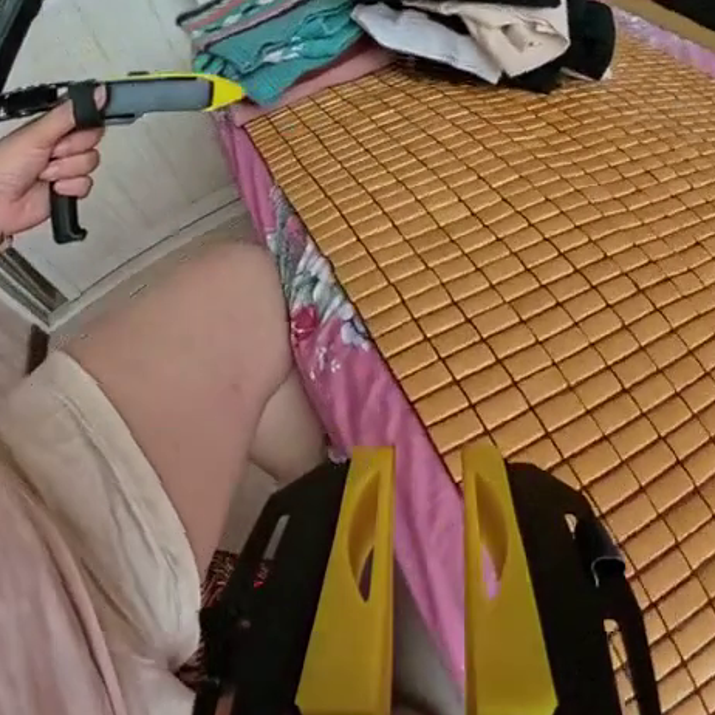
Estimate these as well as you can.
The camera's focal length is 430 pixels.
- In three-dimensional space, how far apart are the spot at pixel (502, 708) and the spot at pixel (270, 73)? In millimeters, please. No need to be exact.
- 711 mm
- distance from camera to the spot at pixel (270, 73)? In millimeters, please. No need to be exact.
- 565 mm
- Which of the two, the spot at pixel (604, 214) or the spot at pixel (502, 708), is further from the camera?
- the spot at pixel (604, 214)
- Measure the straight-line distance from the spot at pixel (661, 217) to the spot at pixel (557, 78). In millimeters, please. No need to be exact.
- 324 mm
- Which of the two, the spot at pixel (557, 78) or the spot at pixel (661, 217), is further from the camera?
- the spot at pixel (557, 78)
